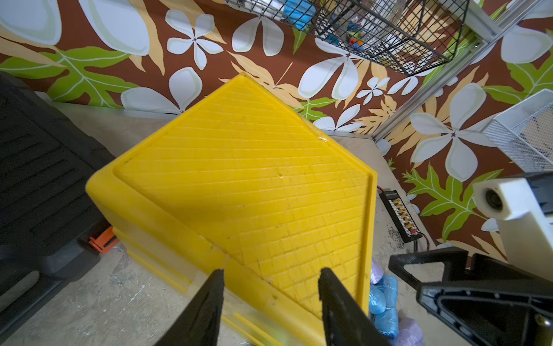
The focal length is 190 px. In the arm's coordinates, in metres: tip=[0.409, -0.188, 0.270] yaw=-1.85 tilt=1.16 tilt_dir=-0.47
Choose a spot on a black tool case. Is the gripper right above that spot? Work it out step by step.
Black tool case: at (50, 157)
Going straight down, the gripper lands at: (254, 289)
Gap right in the image ≈ -0.222 m
Gap up in the image ≈ 0.136 m
Image right, in the arm's axes = (cos(yaw), sin(yaw)) = (cos(-1.85), sin(-1.85)) = (-0.276, -0.961)
Image up, in the arm's axes = (-sin(yaw), cos(yaw)) = (0.961, -0.276)
Move = gap right × image right + gap up × image up = -0.222 × (-0.276, -0.961) + 0.136 × (0.961, -0.276) = (0.192, 0.176) m
Target = tip + move = (0.409, -0.188) + (0.192, 0.176) = (0.601, -0.012) m
Length of the move = √(0.192² + 0.176²) = 0.260 m
Lined up (within 0.02 m)? 0.260 ≥ 0.02, so no
